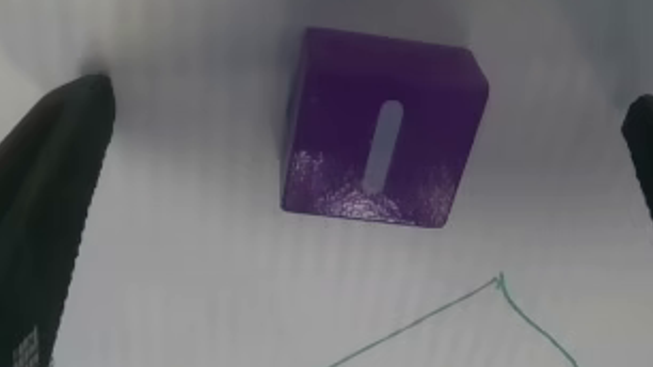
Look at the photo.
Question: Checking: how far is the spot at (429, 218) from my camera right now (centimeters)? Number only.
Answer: 12.4

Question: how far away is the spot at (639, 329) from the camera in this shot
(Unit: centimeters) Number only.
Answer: 16.6

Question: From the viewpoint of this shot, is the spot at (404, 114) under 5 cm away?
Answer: No

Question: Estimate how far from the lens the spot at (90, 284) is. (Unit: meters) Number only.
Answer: 0.150

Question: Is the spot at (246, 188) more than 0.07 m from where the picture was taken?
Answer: Yes

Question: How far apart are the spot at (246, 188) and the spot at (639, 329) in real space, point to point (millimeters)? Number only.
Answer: 99

